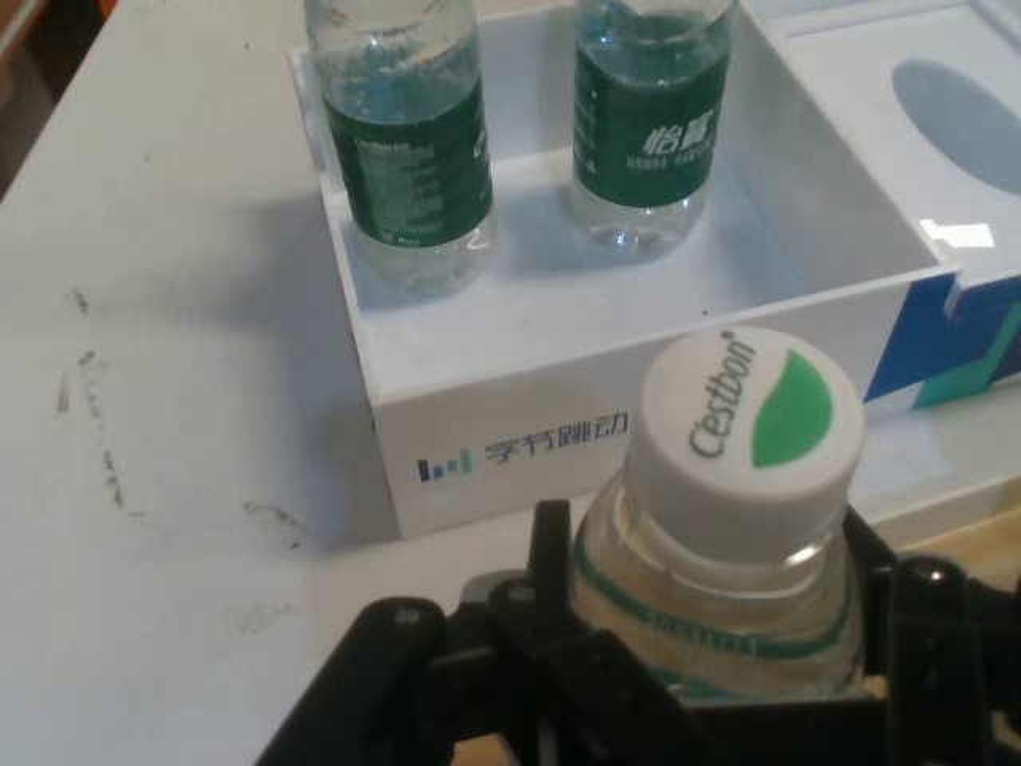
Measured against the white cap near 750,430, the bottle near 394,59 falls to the left in the image.
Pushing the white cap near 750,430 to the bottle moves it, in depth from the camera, farther
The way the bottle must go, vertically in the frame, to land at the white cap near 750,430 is down.
